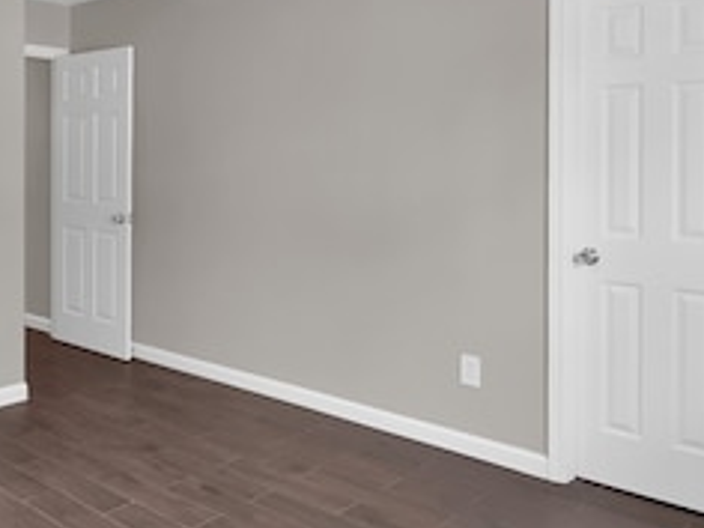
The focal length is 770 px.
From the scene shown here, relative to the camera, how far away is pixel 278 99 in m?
4.25

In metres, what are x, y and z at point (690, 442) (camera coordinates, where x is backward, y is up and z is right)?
(-3.43, -0.65, 1.22)

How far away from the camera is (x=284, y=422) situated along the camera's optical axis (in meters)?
4.10

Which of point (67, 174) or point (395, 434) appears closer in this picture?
point (395, 434)

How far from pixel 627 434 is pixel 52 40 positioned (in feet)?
13.7

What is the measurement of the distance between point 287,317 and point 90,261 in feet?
5.39

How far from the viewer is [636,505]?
11.4ft

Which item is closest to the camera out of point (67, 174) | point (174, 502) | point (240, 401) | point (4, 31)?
point (174, 502)

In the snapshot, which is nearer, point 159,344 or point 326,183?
point 326,183

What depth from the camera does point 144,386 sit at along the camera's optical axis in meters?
4.50

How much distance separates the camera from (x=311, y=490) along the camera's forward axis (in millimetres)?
3320

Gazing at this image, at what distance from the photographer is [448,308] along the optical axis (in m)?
3.83

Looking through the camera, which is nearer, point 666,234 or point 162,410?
point 666,234

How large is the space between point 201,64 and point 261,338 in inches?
66.1

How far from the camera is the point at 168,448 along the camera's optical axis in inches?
142

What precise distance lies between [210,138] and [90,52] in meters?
1.25

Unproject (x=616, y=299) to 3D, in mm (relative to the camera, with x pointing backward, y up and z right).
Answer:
(-3504, -115, 1012)

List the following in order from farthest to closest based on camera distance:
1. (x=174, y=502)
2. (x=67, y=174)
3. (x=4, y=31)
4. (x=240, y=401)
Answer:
(x=67, y=174)
(x=240, y=401)
(x=4, y=31)
(x=174, y=502)

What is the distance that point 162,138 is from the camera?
4774 mm

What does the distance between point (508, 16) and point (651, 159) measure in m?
0.83

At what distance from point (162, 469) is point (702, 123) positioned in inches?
100

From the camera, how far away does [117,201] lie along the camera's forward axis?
193 inches

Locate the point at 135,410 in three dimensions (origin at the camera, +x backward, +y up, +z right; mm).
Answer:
(-4082, -770, -1178)
